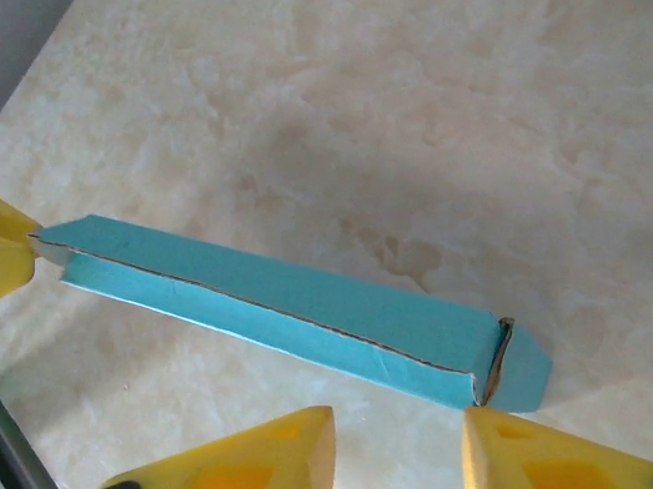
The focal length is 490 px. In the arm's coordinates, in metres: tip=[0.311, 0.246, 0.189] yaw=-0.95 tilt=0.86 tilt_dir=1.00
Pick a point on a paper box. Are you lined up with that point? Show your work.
Paper box: pixel (450, 353)
Going straight down, the gripper lands at: (533, 419)
Gap right in the picture ≈ -0.003 m
Gap up in the picture ≈ 0.020 m
Picture right, in the arm's axes = (cos(yaw), sin(yaw)) = (cos(-0.95), sin(-0.95)) = (0.582, -0.813)
Picture up, in the arm's axes = (-sin(yaw), cos(yaw)) = (0.813, 0.582)
Move = gap right · picture right + gap up · picture up = -0.003 · (0.582, -0.813) + 0.020 · (0.813, 0.582) = (0.015, 0.014) m
Goal = tip + move = (0.311, 0.246) + (0.015, 0.014) = (0.326, 0.260) m
Length of the move = √(0.015² + 0.014²) = 0.021 m
Lined up (within 0.02 m)? 0.021 ≥ 0.02, so no
